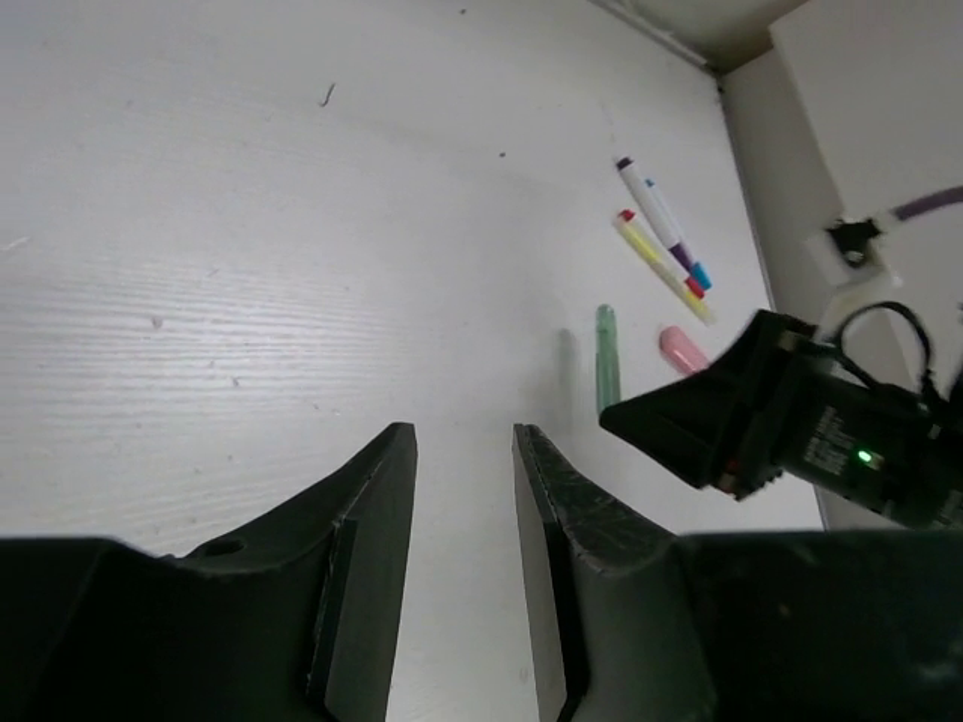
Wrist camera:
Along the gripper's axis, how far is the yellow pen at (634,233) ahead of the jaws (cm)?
roughly 32.8 cm
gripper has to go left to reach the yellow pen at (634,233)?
no
